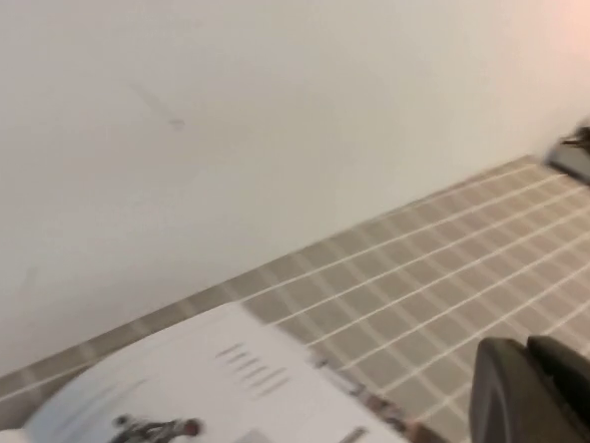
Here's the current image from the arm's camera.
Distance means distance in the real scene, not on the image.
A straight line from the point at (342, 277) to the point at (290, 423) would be 22 centimetres long.
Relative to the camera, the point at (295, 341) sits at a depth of 61 centimetres.
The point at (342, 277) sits 70 centimetres from the camera.
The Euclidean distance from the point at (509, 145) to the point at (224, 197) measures 51 centimetres.
